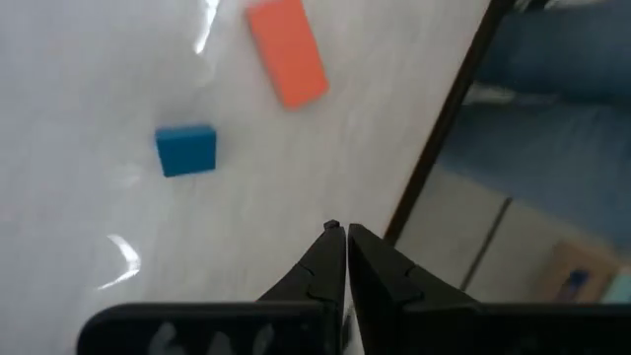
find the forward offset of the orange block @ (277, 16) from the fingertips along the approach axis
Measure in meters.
0.097
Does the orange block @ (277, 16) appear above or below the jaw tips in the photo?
above
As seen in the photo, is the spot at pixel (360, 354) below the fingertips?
yes
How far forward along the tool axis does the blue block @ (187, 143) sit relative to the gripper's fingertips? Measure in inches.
3.2
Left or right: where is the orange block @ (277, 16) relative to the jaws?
left
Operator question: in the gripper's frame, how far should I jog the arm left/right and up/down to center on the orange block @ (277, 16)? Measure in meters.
left 0.033, then up 0.080
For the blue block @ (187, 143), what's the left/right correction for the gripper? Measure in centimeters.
left 8.4
